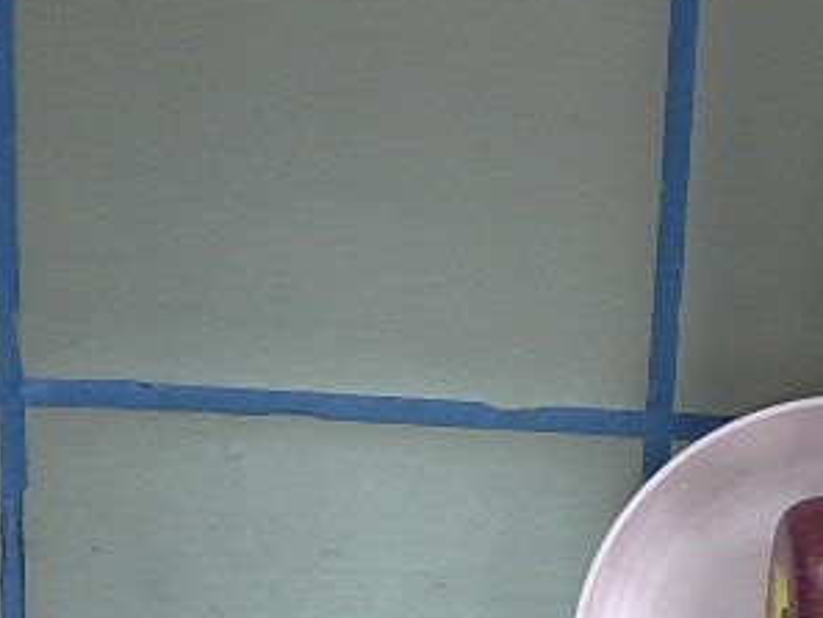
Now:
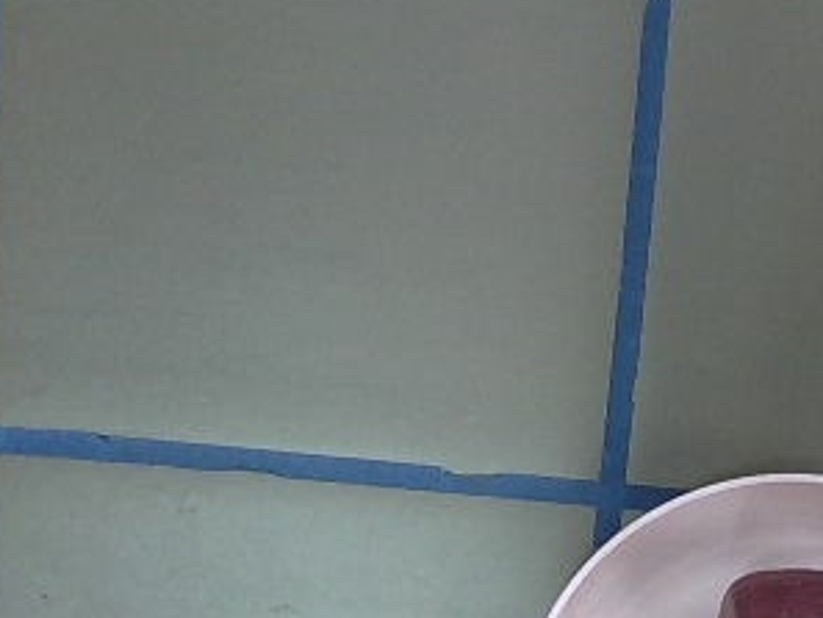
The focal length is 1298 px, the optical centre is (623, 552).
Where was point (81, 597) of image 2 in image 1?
[132, 548]
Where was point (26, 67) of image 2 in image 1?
[46, 11]
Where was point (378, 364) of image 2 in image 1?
[416, 300]
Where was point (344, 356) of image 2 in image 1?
[382, 293]
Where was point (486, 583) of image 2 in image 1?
[535, 520]
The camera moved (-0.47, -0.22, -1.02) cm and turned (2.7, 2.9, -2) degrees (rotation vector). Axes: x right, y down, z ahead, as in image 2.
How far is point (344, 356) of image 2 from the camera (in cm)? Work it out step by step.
Same point in image 1: (382, 293)
Lens distortion: small
Corrected for the turn = (382, 293) rotated by (-2.7, -2.9, 2) degrees = (324, 344)
Disparity in x = 324 − 344 = -20 px
Pixels from centre = 324 − 623 = -299 px
Depth = (focal length × move right − pixels from centre × move ahead) ÷ disparity = (1298 × (-0.47) − (-299) × (-1.02)) ÷ (-20) = (-610.06 − 304.98) ÷ (-20) = -915.04 ÷ (-20) = 45.8 cm
